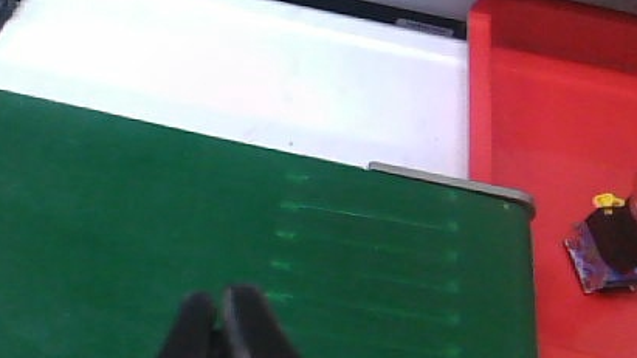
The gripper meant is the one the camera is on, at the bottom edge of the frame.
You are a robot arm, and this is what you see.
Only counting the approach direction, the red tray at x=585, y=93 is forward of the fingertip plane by 14.4 inches.
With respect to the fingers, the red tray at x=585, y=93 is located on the right.
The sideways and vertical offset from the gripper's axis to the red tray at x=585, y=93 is 9.3 inches right and 2.8 inches down.
